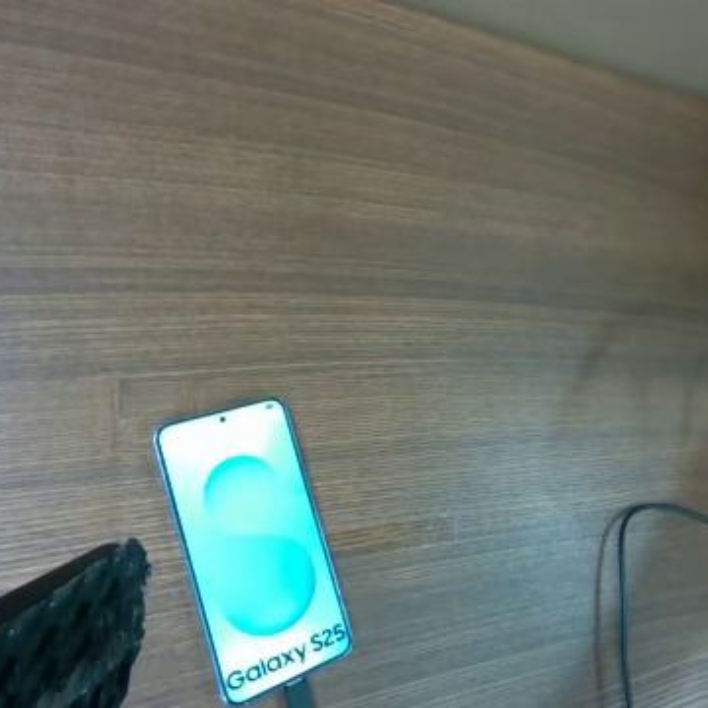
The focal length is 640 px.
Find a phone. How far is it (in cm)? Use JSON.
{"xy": [231, 459], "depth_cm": 33.6}
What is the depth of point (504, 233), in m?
0.474
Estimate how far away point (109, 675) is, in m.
0.089
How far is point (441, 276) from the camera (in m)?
0.438
